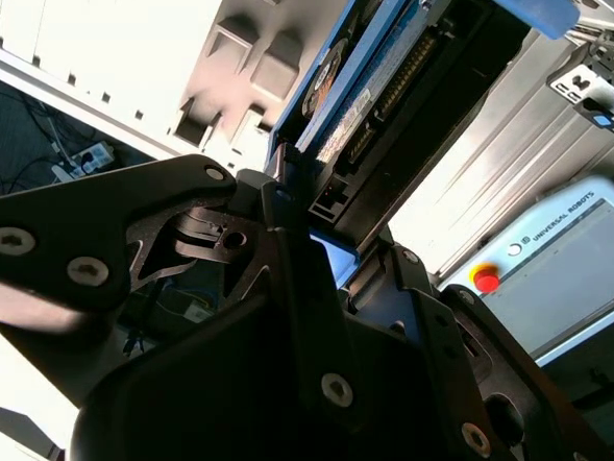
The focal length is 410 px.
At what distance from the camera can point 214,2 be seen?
0.400 metres

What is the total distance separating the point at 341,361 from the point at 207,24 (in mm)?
424

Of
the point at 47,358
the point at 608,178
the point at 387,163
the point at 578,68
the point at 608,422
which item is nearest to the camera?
the point at 47,358

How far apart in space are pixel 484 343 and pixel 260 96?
0.387 meters

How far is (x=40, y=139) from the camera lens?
1.367m

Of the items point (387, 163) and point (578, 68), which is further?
point (578, 68)

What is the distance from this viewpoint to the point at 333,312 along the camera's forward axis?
8.3cm

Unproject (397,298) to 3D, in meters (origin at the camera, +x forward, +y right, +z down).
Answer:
(0.112, 0.024, 0.018)

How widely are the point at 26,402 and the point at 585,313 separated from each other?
26.04 inches

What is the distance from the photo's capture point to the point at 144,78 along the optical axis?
0.444 meters

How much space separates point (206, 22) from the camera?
410 millimetres

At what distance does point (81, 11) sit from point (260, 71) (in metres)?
0.250

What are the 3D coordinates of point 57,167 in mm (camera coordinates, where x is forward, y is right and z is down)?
(1413, -876, -222)

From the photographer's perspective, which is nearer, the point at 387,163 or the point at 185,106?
the point at 387,163

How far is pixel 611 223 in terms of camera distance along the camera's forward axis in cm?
48.9

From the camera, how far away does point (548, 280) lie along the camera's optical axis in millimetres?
538

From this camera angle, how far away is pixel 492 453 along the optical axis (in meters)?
0.073

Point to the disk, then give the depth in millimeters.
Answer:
(376,77), 121 millimeters
